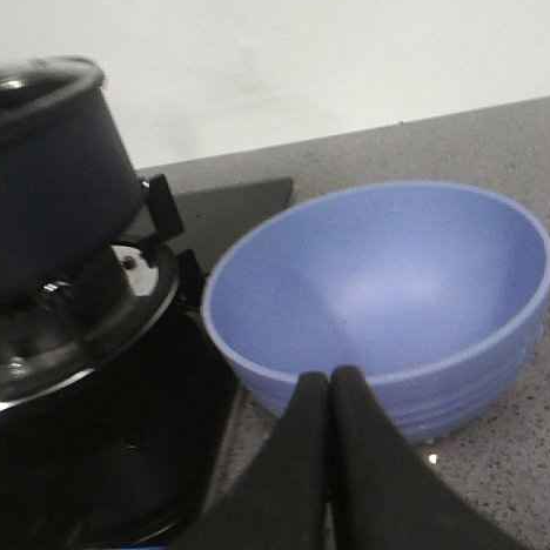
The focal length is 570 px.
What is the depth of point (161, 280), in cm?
38.9
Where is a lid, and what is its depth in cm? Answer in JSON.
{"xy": [21, 86], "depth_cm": 35.6}
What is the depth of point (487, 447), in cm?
24.3
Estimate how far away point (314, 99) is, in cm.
58.7
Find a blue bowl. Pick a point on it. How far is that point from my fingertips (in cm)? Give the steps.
Where the fingertips would meet: pixel (335, 411), depth ~ 11.7 cm
Blue bowl: pixel (387, 293), depth ~ 31.6 cm
Forward = object depth - fingertip depth = 31.6 - 11.7 = 19.9 cm
Right of the fingertips ~ 3.0 cm
Down from the fingertips ~ -1.1 cm
Straight-line distance = sqrt(forward**2 + right**2 + down**2) = sqrt(19.9**2 + 3.0**2 + (-1.1)**2) = 20.2 cm
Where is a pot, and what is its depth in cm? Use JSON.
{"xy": [33, 186], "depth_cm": 28.8}
